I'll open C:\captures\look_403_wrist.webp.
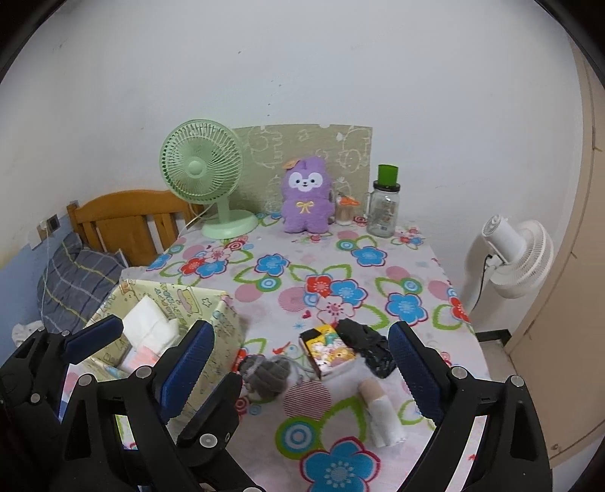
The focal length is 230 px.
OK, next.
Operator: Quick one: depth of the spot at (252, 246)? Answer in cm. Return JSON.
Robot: {"answer_cm": 57.1}
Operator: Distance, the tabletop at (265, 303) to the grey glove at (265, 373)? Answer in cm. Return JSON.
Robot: {"answer_cm": 16.4}
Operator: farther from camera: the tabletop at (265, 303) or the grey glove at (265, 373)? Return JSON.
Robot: {"answer": "tabletop"}
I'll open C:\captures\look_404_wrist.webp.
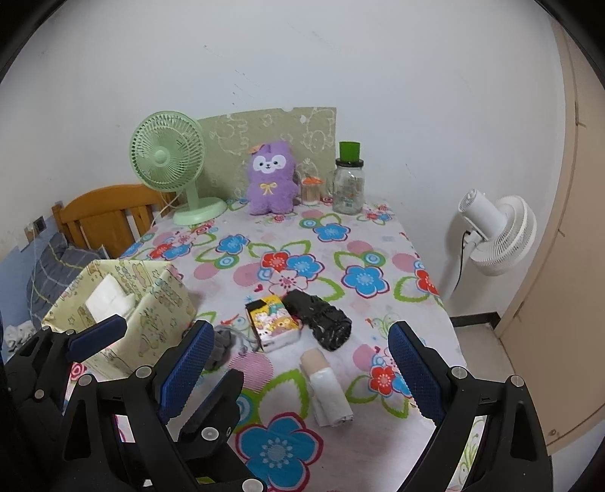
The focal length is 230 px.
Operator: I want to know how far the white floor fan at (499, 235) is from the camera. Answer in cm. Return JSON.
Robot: {"answer_cm": 50.9}
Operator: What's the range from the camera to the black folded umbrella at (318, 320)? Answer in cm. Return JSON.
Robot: {"answer_cm": 27.8}
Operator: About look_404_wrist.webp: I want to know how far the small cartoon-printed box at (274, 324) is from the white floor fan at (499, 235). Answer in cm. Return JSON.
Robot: {"answer_cm": 69.0}
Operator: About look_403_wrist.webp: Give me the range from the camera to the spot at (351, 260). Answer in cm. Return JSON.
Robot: {"answer_cm": 50.4}
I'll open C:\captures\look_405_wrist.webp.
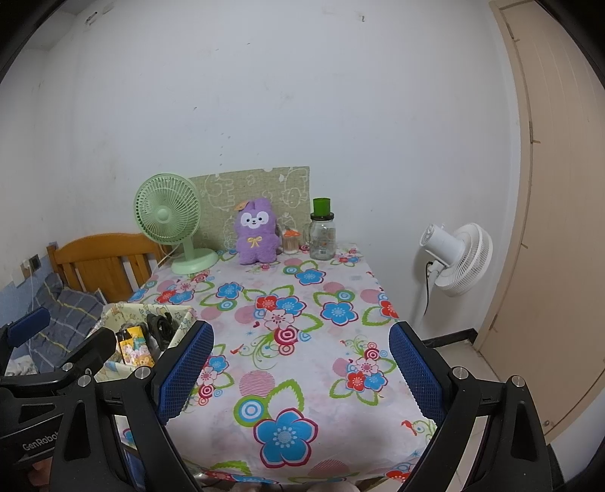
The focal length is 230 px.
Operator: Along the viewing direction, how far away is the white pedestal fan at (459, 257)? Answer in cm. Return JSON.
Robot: {"answer_cm": 68.3}
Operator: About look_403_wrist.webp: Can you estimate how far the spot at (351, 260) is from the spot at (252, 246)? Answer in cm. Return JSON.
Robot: {"answer_cm": 24.2}
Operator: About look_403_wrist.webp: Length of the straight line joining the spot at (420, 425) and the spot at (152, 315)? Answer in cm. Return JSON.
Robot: {"answer_cm": 38.4}
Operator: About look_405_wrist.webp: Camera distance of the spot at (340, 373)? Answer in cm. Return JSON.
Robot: {"answer_cm": 34.2}
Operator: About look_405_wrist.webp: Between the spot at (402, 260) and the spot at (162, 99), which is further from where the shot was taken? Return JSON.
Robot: {"answer": "spot at (402, 260)"}
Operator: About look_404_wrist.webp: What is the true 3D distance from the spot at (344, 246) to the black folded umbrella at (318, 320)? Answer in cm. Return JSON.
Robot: {"answer_cm": 22.2}
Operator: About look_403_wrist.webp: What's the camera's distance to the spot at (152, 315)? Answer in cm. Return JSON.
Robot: {"answer_cm": 27.8}
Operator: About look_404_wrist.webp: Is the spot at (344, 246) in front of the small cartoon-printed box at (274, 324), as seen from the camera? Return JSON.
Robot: {"answer": false}
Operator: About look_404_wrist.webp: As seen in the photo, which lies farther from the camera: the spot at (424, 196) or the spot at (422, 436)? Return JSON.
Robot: {"answer": "spot at (424, 196)"}
